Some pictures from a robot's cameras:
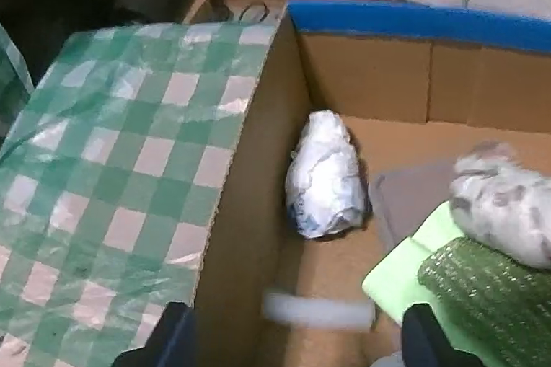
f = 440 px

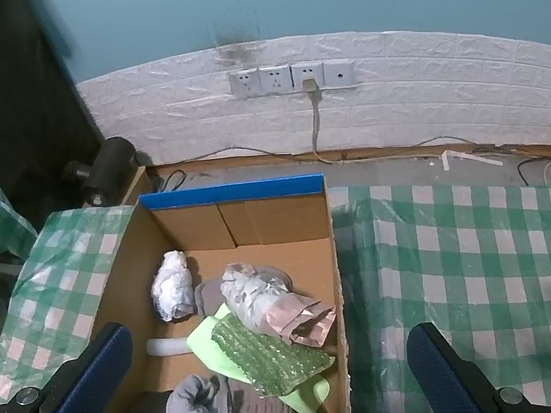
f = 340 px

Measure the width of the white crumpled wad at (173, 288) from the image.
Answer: approx. 49 mm
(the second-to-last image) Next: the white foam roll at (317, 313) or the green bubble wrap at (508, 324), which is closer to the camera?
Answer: the green bubble wrap
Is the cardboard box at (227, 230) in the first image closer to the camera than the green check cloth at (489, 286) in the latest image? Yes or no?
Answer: yes
